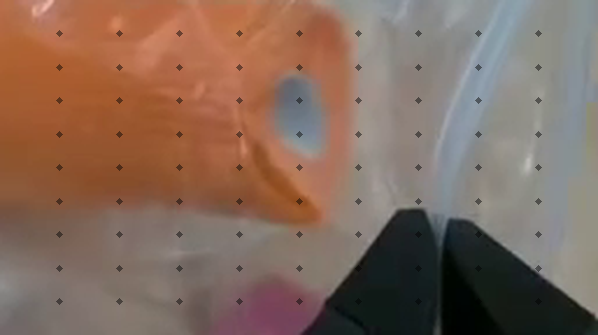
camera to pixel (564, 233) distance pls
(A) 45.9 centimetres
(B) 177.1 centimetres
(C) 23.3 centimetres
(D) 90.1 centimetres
C
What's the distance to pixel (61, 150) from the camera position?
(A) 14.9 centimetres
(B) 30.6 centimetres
A
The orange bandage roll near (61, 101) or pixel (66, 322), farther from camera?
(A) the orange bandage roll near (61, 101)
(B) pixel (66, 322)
B
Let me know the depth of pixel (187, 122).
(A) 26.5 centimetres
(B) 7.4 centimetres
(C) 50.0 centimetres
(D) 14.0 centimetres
D
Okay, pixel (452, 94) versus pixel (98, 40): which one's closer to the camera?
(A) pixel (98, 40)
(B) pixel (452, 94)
A
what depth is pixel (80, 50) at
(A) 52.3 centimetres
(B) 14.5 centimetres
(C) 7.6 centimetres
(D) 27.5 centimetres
B
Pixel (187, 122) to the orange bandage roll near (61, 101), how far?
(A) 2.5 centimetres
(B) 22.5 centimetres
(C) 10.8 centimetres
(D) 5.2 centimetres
A
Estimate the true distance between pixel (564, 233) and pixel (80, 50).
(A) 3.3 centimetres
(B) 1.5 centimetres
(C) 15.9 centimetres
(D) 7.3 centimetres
C
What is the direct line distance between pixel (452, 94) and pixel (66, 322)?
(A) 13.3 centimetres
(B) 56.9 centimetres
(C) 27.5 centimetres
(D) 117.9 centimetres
A
